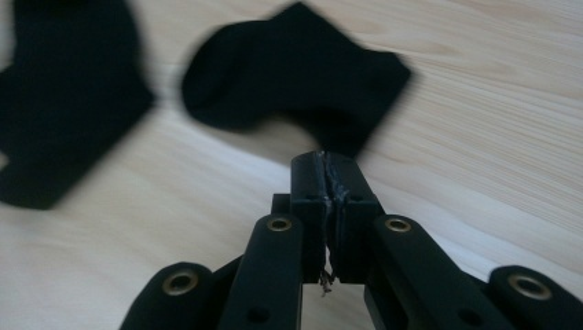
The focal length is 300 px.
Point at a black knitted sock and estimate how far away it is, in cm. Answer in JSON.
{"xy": [282, 65], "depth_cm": 17.8}
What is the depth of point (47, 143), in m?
0.17
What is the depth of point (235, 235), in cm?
14.3
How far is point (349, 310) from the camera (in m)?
0.13
